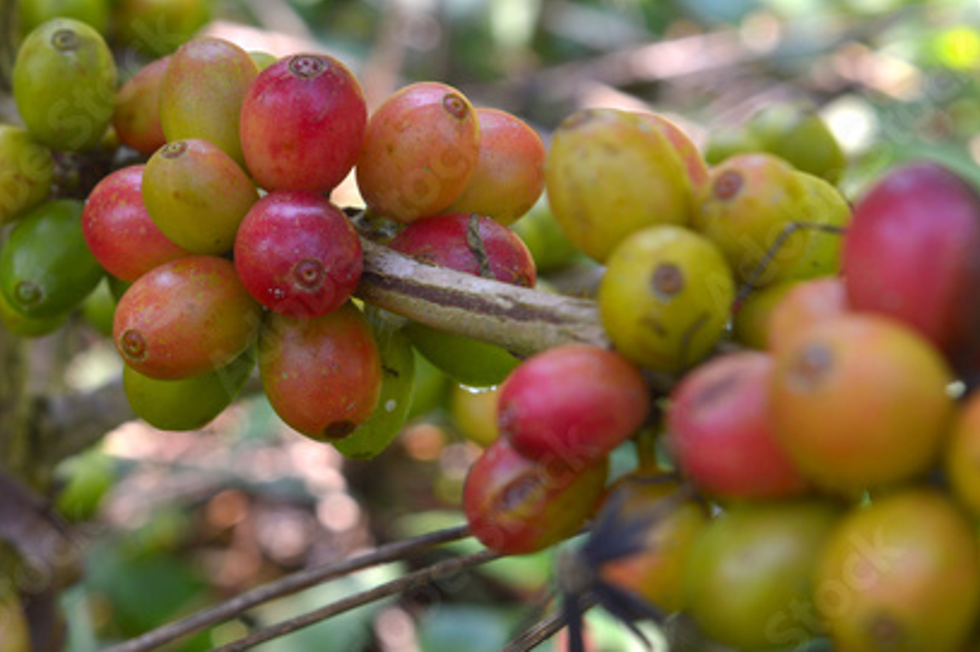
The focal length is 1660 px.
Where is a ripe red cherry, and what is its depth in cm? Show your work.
Position in the image: (571, 405)
Edges: (499, 417), (648, 390)
Size in the image = sqrt((648 - 499)^2 + (417 - 390)^2) = 151 px
Real size: about 1.4 cm
Depth = focal length * real size / size in the image = 1660 * 1.4 / 151 = 15.4 cm
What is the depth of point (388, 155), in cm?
17.7
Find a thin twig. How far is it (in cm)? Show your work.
Position in the image: (285, 588)
Edges: (107, 650), (463, 525)
Size in the image = sqrt((463 - 107)^2 + (650 - 525)^2) = 377 px
Real size: about 4.4 cm
Depth = focal length * real size / size in the image = 1660 * 4.4 / 377 = 19.4 cm
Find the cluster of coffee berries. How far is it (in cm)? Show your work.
Position in the image: (285, 232)
Edges: (121, 299), (540, 155)
Size in the image = sqrt((540 - 121)^2 + (299 - 155)^2) = 443 px
Real size: about 4.7 cm
Depth = focal length * real size / size in the image = 1660 * 4.7 / 443 = 17.6 cm
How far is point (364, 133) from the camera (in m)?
0.180
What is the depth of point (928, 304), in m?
0.141
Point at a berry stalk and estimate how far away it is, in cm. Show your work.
Position in the image: (475, 304)
Edges: (362, 275), (605, 338)
Size in the image = sqrt((605 - 362)^2 + (338 - 275)^2) = 251 px
Real size: about 2.5 cm
Depth = focal length * real size / size in the image = 1660 * 2.5 / 251 = 16.5 cm
